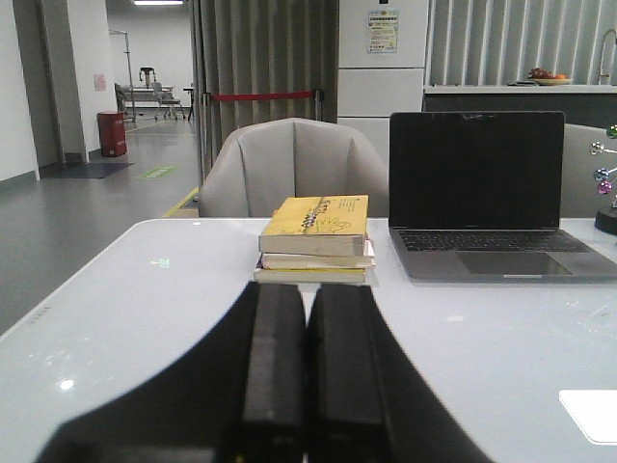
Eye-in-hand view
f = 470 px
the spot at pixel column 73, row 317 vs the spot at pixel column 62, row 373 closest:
spot at pixel column 62, row 373
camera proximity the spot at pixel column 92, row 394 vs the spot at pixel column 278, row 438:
spot at pixel column 278, row 438
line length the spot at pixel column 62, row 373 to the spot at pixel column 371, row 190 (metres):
0.75
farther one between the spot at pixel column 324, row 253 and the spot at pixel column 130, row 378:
spot at pixel column 324, row 253
